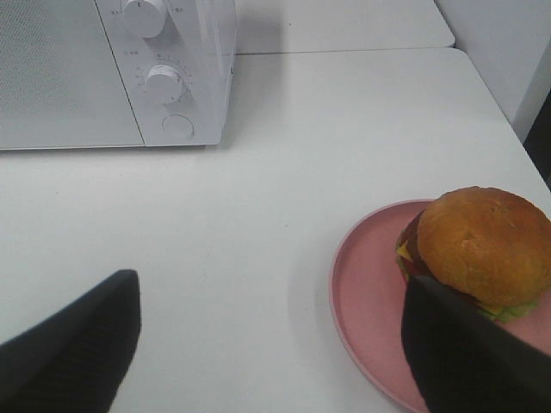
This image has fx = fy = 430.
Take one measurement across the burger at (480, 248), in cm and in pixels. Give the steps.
Physical size ≈ 8.7 cm
Edge pixels: (461, 291), (508, 192)
Size in the image = sqrt((508 - 461)^2 + (291 - 192)^2) = 110 px
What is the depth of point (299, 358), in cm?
35.1
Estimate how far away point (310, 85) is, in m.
0.630
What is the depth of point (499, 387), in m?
0.078
